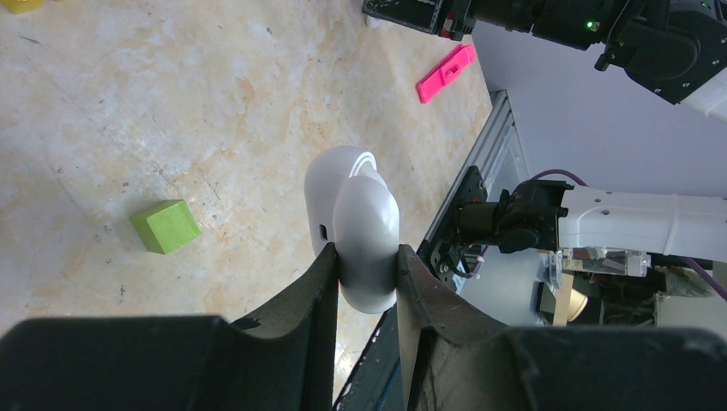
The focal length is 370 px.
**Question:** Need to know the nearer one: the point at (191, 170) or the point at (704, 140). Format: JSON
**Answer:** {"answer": "point at (191, 170)"}

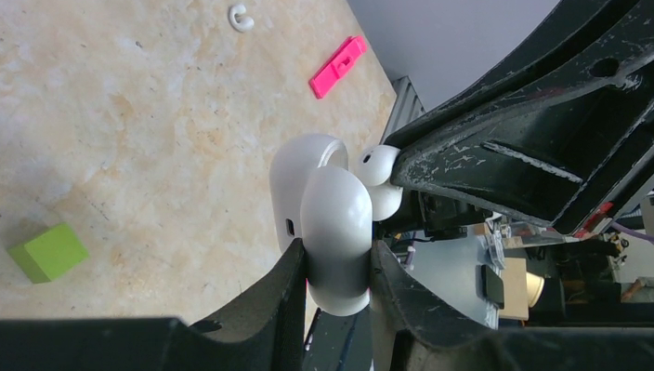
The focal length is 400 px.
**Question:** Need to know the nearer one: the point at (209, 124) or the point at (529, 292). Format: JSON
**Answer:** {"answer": "point at (209, 124)"}

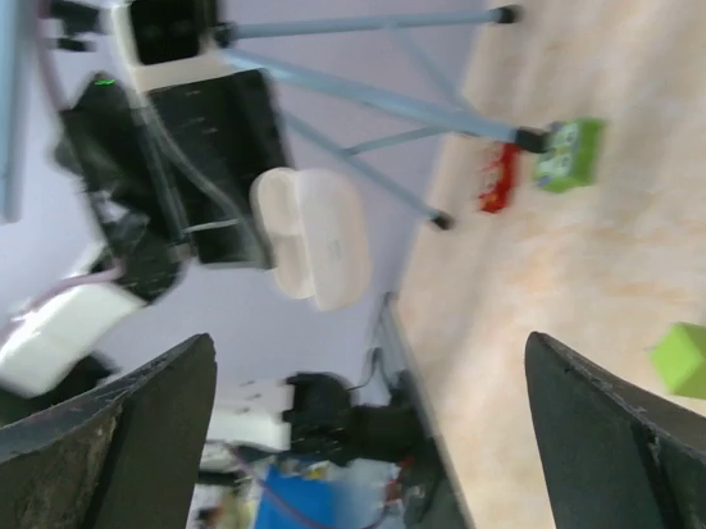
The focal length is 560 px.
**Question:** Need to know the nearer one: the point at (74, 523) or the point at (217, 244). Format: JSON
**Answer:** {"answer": "point at (74, 523)"}

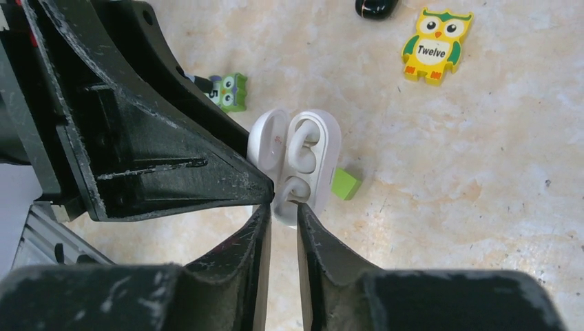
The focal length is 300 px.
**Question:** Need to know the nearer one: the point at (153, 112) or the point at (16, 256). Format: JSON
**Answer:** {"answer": "point at (153, 112)"}

